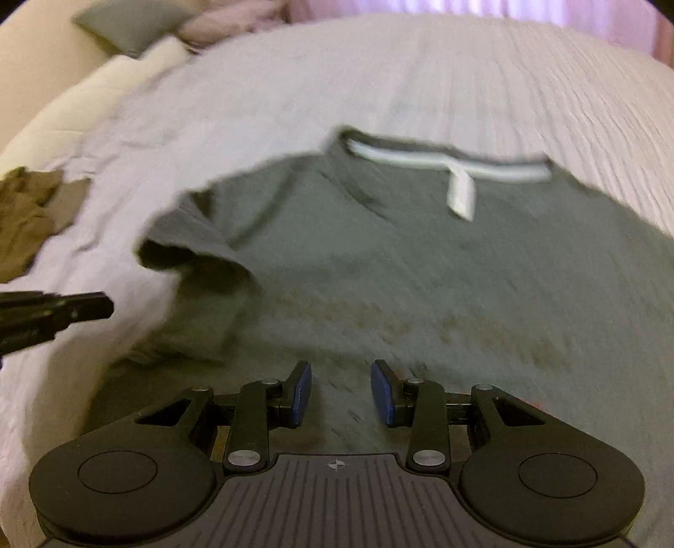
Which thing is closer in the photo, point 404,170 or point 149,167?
point 404,170

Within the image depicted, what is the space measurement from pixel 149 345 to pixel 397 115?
13.58 inches

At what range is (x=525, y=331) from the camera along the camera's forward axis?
0.167m

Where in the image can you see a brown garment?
(25,219)

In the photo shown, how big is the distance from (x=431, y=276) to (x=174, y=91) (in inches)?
34.33

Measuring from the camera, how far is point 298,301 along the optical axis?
21.3 cm

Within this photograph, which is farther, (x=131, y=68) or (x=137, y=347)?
(x=131, y=68)

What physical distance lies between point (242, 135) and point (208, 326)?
0.283 m

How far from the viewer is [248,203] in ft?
0.921

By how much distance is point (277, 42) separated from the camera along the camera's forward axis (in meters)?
0.689

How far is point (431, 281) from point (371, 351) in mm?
61

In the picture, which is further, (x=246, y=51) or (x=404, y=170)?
(x=246, y=51)

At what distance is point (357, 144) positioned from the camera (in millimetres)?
283

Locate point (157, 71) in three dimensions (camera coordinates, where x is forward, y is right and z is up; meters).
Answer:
(0.841, -0.715, 0.849)

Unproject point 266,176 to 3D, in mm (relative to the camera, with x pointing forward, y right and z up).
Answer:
(295, -76, 114)

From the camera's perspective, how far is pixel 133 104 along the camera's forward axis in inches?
27.88

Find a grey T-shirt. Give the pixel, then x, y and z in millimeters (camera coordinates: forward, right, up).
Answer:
(421,269), at (206, 54, 14)

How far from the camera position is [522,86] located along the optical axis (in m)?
0.326

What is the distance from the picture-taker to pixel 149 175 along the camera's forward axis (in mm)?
388
